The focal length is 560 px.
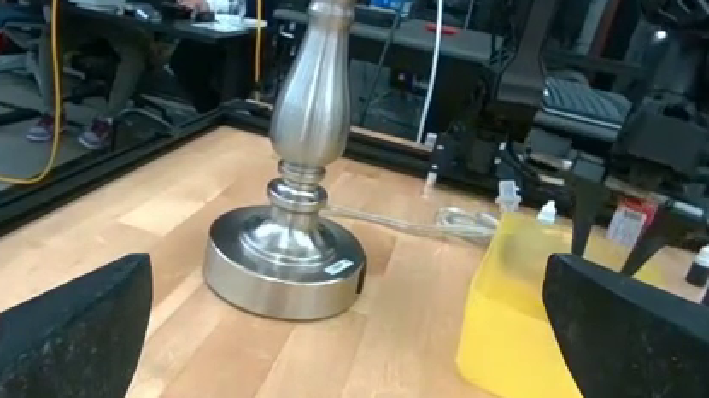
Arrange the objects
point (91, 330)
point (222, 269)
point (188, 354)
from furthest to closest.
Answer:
point (222, 269), point (188, 354), point (91, 330)

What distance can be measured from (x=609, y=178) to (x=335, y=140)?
221mm

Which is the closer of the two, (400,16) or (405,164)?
(405,164)

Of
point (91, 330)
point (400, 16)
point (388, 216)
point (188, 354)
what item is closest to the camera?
point (91, 330)

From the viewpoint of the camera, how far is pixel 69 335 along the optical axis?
0.073 m

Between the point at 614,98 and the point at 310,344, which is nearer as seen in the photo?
the point at 310,344

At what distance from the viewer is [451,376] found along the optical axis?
399 mm

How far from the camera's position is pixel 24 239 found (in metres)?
0.425

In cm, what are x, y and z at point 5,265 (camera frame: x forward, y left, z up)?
(38.9, 26.0, -5.0)

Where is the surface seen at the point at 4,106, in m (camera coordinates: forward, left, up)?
(2.864, 1.936, 0.508)

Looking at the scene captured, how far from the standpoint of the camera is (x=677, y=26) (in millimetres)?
458

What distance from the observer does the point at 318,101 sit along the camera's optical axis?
392 millimetres

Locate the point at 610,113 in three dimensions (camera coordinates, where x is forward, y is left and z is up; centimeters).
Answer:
(114.6, -50.8, 17.1)

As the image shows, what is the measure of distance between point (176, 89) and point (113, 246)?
270.8 cm

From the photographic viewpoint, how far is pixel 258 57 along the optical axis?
221.6 cm

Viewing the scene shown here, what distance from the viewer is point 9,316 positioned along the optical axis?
72 mm

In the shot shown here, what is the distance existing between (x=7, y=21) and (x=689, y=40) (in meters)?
3.194

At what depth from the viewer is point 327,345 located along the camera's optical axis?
39.7cm

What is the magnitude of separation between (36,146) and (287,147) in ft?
8.869

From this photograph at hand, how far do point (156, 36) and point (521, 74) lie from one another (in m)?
1.992

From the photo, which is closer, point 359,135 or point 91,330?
point 91,330

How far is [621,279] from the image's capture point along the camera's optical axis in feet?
0.316

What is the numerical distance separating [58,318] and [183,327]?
0.322 meters
